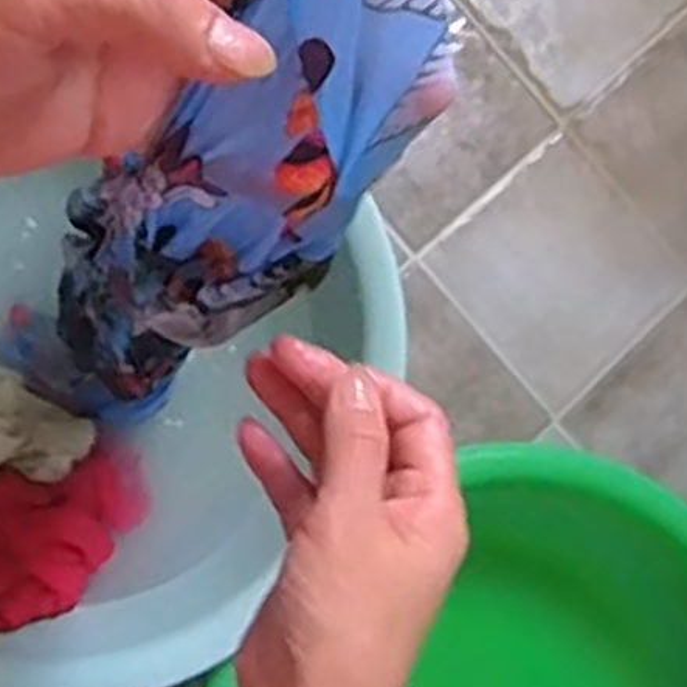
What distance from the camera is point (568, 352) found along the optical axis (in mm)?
850

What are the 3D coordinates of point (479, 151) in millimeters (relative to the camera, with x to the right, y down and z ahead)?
(98, -138, 850)

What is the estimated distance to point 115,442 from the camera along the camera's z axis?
71.5 centimetres

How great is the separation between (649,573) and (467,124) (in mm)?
330

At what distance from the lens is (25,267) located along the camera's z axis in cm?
73.1

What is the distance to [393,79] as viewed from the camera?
12.12 inches

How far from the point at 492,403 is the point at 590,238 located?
0.14m

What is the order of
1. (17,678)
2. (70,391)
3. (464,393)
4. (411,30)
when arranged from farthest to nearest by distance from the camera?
(464,393) > (70,391) > (17,678) > (411,30)

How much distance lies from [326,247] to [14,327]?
1.394 feet

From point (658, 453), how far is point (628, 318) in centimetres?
9.7

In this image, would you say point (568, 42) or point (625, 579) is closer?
point (625, 579)

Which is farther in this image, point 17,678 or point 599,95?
point 599,95

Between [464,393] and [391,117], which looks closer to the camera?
[391,117]

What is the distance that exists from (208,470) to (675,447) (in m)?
0.34

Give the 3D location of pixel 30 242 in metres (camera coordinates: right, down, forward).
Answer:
(-0.197, -0.063, 0.733)

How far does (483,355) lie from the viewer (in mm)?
831

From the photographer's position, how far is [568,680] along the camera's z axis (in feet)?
2.50

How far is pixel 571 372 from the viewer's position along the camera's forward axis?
2.789 ft

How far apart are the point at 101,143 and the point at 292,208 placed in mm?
54

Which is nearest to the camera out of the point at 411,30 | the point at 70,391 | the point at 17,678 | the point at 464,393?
the point at 411,30

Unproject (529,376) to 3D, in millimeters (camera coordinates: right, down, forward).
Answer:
(130, 22, 842)

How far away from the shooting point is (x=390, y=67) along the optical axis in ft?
1.00

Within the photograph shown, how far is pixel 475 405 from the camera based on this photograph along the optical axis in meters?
0.84
